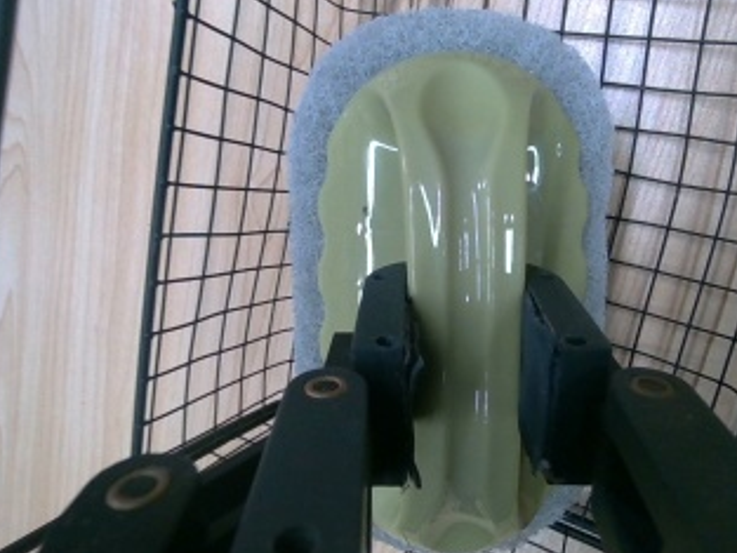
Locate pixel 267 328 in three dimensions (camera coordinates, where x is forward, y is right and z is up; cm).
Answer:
(21.9, -4.2, -2.2)

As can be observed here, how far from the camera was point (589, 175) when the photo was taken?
10.8 cm

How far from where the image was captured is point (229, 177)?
0.22 meters

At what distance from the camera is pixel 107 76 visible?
0.25 m

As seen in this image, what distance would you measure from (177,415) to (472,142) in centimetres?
21.9

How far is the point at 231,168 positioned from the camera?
0.22 meters

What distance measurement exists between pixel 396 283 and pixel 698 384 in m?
0.11

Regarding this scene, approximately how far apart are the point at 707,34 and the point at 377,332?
0.436ft

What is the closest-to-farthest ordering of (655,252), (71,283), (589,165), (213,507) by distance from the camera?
1. (213,507)
2. (589,165)
3. (655,252)
4. (71,283)

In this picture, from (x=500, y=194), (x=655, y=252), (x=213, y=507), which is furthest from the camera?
(x=655, y=252)

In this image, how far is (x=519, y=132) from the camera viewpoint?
8.5 centimetres

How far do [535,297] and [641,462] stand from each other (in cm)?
3.3

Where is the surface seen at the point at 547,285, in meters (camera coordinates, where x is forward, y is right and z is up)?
(0.089, 0.032, -0.002)

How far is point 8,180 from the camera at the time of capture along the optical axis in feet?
0.98

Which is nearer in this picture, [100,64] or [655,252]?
[655,252]

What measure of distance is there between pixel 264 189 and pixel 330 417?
15.7cm

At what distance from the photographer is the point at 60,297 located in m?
0.29

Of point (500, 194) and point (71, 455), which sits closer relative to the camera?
point (500, 194)

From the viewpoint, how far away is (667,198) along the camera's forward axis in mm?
144

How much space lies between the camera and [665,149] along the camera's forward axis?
14.3 cm

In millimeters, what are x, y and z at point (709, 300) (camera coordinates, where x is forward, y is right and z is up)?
(141, 100, -7)
